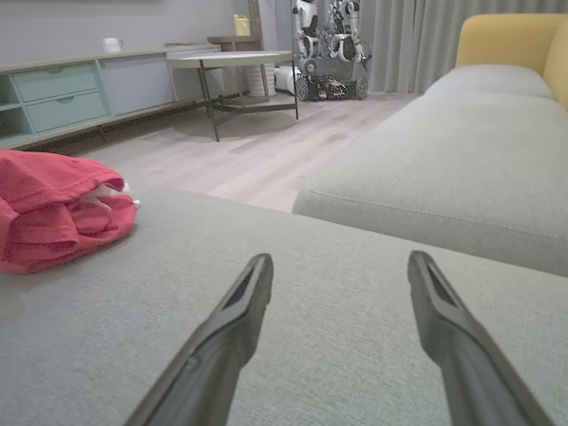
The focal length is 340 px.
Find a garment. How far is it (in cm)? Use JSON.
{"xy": [24, 211], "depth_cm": 32.0}
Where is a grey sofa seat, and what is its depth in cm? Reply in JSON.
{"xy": [472, 177], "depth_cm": 57.2}
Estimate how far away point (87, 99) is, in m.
1.87
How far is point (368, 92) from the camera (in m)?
3.59
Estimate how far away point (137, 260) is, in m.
0.35
